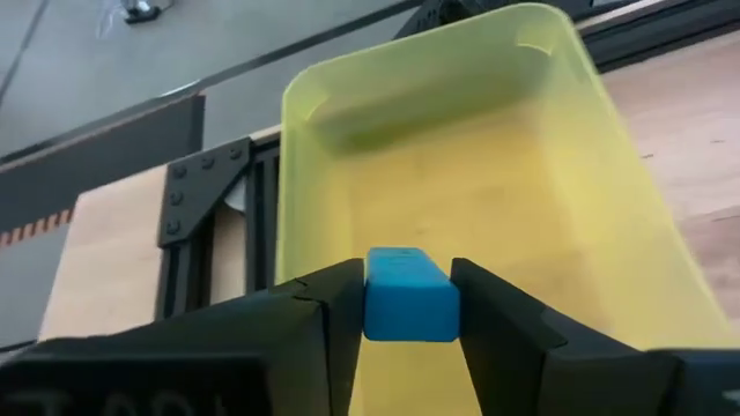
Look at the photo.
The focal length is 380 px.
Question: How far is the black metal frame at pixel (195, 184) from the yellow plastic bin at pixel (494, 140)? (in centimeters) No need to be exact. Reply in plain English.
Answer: approx 19 cm

